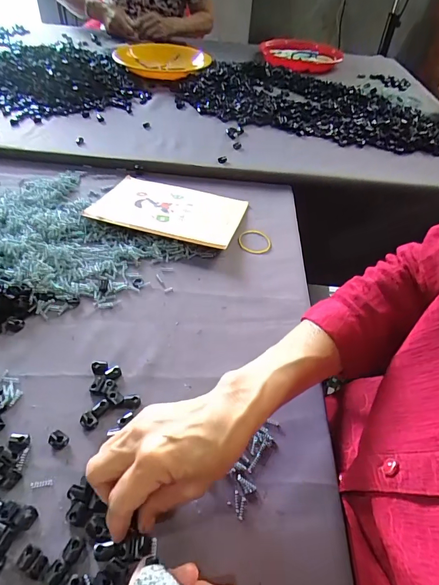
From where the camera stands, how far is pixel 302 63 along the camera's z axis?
3.624ft

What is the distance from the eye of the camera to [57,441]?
1.022 feet

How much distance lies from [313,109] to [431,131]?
0.830 feet

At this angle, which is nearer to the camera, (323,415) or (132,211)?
(323,415)

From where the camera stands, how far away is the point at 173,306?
1.415 ft

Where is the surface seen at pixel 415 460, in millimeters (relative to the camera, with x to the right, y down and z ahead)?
(132, 113, 247)

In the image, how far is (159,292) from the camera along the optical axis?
447 mm

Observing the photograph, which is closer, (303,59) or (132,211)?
(132,211)

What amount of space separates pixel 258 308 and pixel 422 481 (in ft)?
0.80

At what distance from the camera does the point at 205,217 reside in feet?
1.78

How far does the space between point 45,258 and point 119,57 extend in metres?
0.71

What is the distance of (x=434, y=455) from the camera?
0.24m

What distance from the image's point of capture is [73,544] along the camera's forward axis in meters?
0.26

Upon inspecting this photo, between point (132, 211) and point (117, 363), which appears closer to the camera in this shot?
point (117, 363)

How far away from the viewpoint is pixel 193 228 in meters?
0.51

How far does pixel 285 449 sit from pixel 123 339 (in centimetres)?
19.6

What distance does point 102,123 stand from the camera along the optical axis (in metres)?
0.74

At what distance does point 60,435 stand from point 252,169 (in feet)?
1.69

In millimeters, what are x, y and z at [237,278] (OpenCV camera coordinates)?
(23, -18, 473)

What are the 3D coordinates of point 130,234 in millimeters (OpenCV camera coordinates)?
(-125, -81, 513)

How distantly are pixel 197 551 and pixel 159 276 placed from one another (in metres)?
0.29

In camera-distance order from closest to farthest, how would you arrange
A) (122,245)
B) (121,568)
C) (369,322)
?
(121,568)
(369,322)
(122,245)

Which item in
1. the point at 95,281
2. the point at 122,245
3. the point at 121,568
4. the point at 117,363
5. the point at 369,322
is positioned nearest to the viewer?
the point at 121,568
